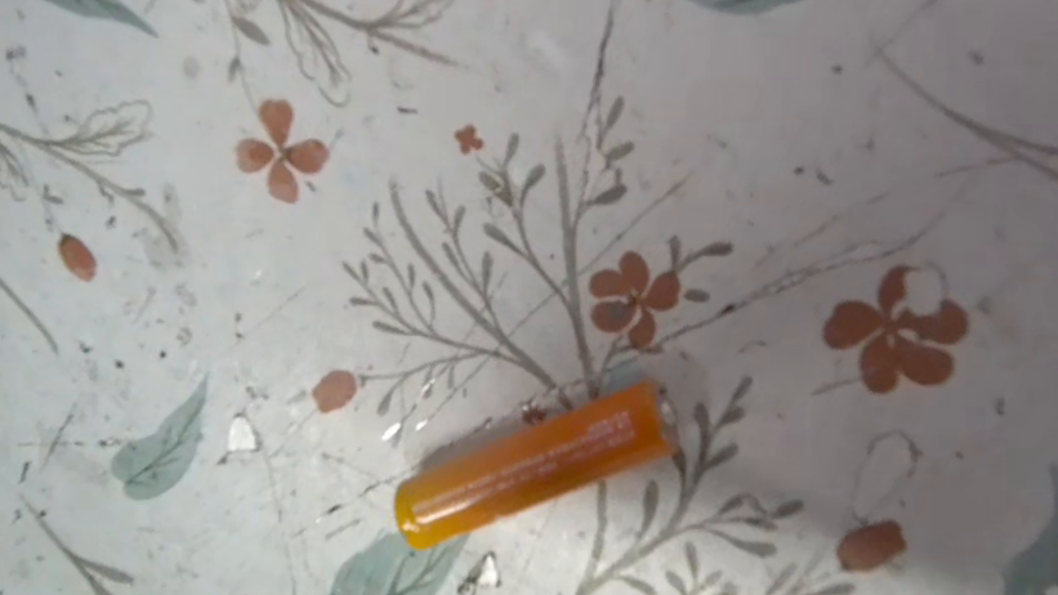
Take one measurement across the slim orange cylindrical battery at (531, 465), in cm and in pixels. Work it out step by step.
Physical span ≈ 4.2 cm
Opposite edges: (397, 516), (664, 416)
Apparent span = √((664 - 397)² + (516 - 416)²) = 285 px
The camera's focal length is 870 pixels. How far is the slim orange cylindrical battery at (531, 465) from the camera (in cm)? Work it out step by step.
Distance = focal length · physical span / apparent span = 870 · 4.2 / 285 = 12.8 cm
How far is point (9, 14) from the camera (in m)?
0.141
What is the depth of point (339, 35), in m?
0.129
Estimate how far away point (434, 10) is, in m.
0.125
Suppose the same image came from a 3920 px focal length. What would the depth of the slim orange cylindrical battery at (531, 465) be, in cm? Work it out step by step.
Distance = focal length · physical span / apparent span = 3920 · 4.2 / 285 = 57.8 cm
